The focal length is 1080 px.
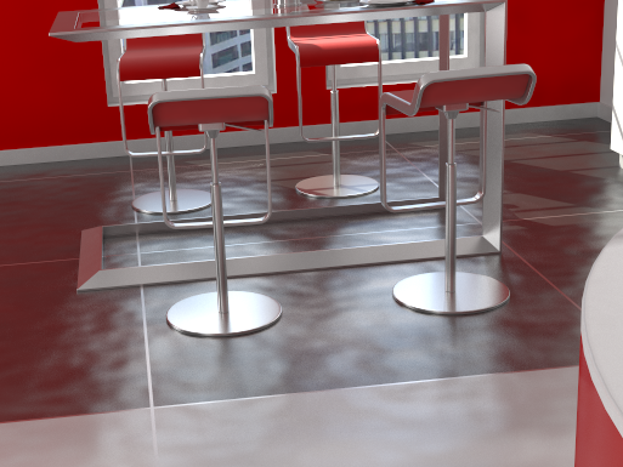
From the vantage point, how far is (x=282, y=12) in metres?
4.07

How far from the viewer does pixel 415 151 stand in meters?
6.15

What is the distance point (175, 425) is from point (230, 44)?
12.3 feet

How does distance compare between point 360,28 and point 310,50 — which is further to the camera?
point 360,28

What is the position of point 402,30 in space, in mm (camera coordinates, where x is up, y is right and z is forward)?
(1218, 541, 6565)

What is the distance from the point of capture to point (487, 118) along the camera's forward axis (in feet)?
14.1

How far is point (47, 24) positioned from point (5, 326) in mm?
2744

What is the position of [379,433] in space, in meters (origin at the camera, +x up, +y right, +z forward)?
(-0.55, 0.19, 2.98)

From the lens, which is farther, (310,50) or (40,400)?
(310,50)

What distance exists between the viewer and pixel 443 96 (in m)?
3.57

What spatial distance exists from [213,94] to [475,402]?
1232mm

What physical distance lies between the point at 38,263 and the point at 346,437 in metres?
2.01

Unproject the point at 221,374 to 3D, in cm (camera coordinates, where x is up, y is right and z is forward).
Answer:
(-44, -28, 338)

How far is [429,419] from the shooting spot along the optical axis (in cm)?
306

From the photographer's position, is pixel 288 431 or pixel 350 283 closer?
pixel 288 431

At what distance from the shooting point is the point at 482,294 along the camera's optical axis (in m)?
3.94

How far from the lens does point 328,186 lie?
17.9 feet

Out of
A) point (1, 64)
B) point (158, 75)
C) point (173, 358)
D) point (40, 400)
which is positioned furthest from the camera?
point (1, 64)

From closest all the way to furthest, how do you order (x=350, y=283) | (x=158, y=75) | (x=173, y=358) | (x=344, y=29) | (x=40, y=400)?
(x=40, y=400) → (x=173, y=358) → (x=350, y=283) → (x=158, y=75) → (x=344, y=29)

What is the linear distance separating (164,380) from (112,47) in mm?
3377

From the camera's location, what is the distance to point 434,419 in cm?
306

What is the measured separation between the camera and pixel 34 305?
4012 millimetres

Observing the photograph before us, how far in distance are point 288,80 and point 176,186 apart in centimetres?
117
